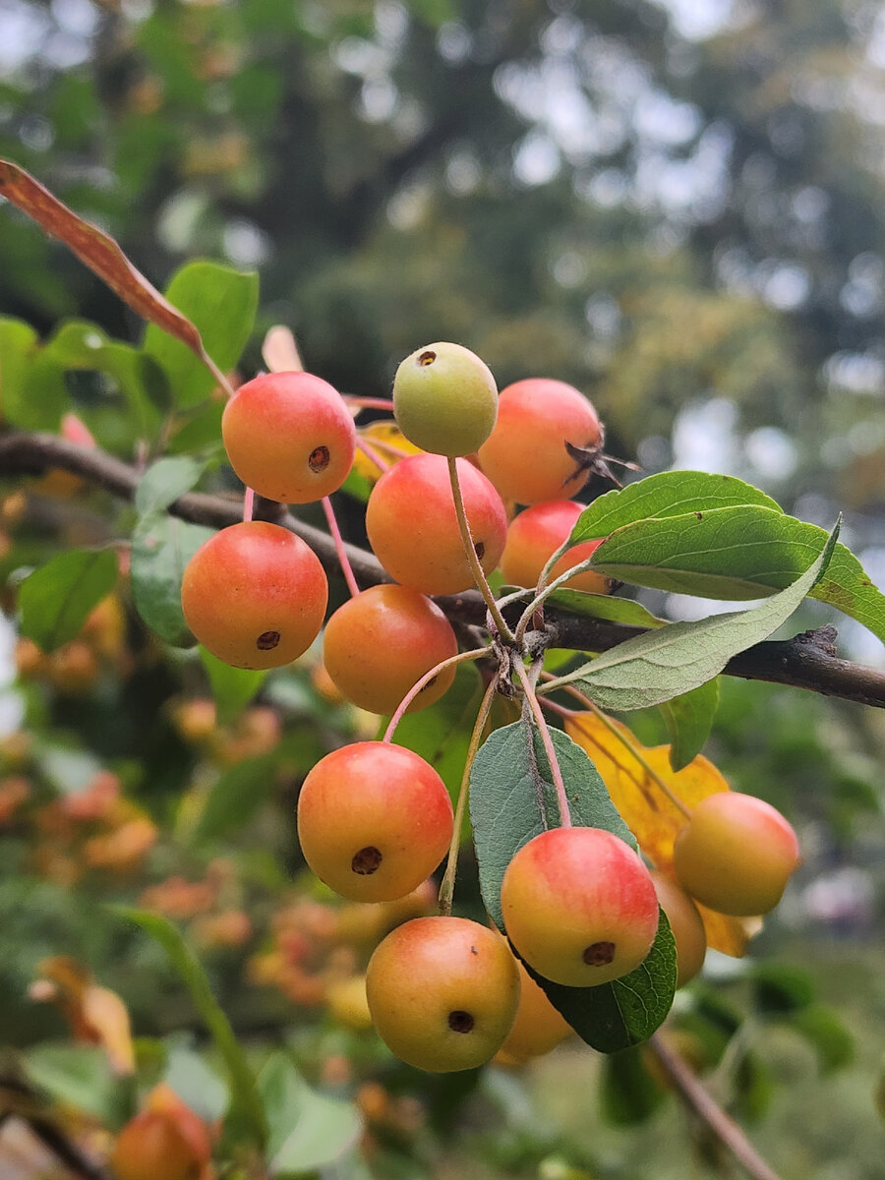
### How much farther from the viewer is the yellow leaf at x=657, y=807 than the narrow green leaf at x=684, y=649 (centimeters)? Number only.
4.4

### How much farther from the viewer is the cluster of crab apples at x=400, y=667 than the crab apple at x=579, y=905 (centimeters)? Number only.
3.4

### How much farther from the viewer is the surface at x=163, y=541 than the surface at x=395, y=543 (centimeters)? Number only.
4.4

